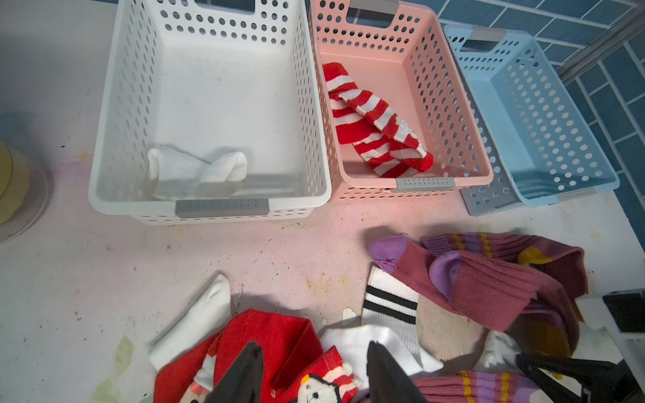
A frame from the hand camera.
**Question:** Quick one: depth of the white basket at (210, 210)? Use a full sentence.
**Answer:** The white basket at (210, 210) lies at roughly 20 cm from the camera.

**Question:** what is distance of pixel (314, 76) to the camera
Use a full sentence.
**Answer:** From the viewpoint of this photo, pixel (314, 76) is 27 cm away.

**Question:** Is pixel (98, 343) in front of pixel (340, 121), as seen from the camera? (yes/no)
**Answer:** yes

**Question:** Check whether the distance from the camera to the white sock at (196, 170) exceeds 20 cm. (yes/no)
**Answer:** yes

**Question:** What depth would a depth sensor at the camera report for pixel (230, 244)? Use a full sentence.
**Answer:** The camera depth at pixel (230, 244) is 28 cm.

**Question:** Distance of pixel (193, 167) from the lens? Use a full sentence.
**Answer:** In this image, the depth of pixel (193, 167) is roughly 28 cm.

**Question:** Camera-to-pixel (299, 247) range? Use a full sentence.
**Answer:** Measured from the camera, pixel (299, 247) is 29 cm away.

**Question:** How far does the camera sit from pixel (313, 232)? Use a full sentence.
**Answer:** The distance between the lens and pixel (313, 232) is 30 cm.

